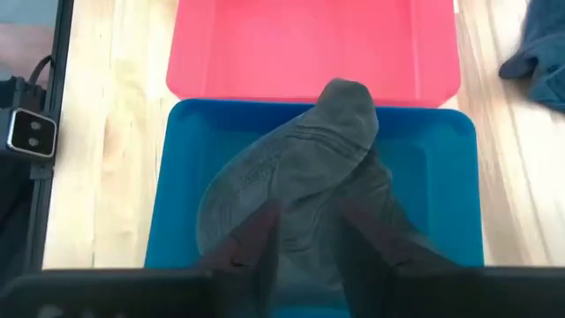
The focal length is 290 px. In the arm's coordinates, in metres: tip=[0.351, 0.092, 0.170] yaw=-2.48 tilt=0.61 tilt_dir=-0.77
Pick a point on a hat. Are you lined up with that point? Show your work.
Hat: at (291, 177)
Spot straight below the gripper: (307, 212)
Error right in the picture ≈ -0.007 m
Error up in the picture ≈ 0.016 m
Picture right, in the arm's axes = (cos(yaw), sin(yaw)) = (cos(-2.48), sin(-2.48)) = (-0.789, -0.614)
Picture up, in the arm's axes = (-sin(yaw), cos(yaw)) = (0.614, -0.789)
Move = error right × picture right + error up × picture up = -0.007 × (-0.789, -0.614) + 0.016 × (0.614, -0.789) = (0.015, -0.008) m
Target = tip + move = (0.351, 0.092) + (0.015, -0.008) = (0.366, 0.084) m
Distance to move = √(0.015² + (-0.008)²) = 0.017 m
Lined up (within 0.02 m)? 0.017 < 0.02, so yes
